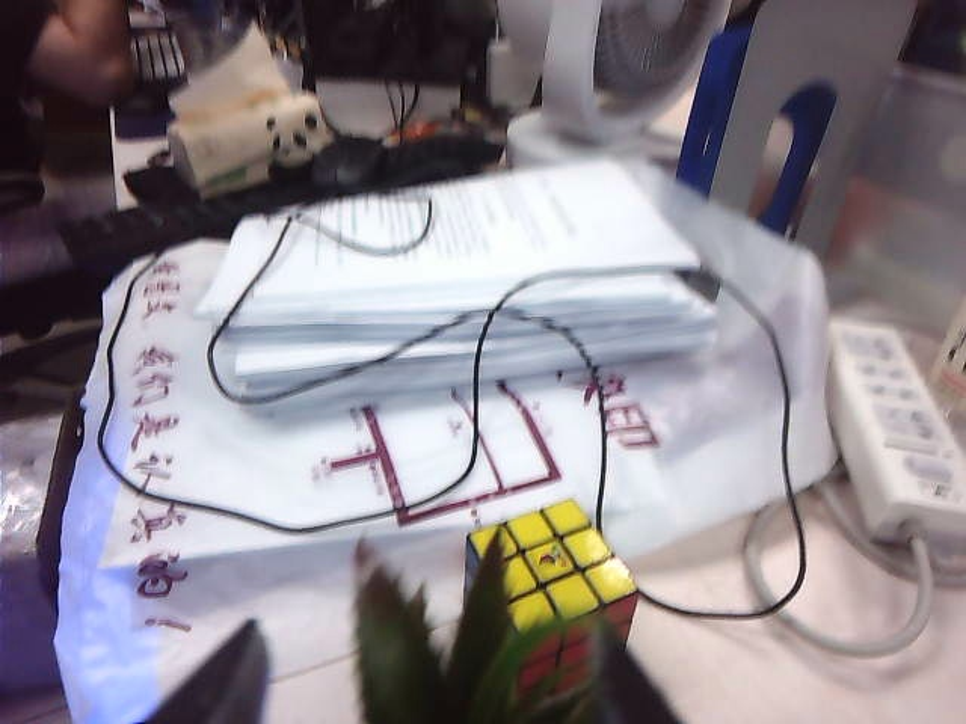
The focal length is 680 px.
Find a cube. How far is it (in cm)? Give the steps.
Pixel: (565, 573)
Endpoints: (514, 518), (588, 656)
Size in pixels = sqrt((588 - 514)^2 + (656 - 518)^2) = 157 px
Physical size: about 6.7 cm
Distance from the camera = focal length * physical size / size in pixels = 680 * 6.7 / 157 = 29.0 cm
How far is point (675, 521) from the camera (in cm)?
37.5
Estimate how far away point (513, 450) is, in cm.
40.1
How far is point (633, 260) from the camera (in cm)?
47.8
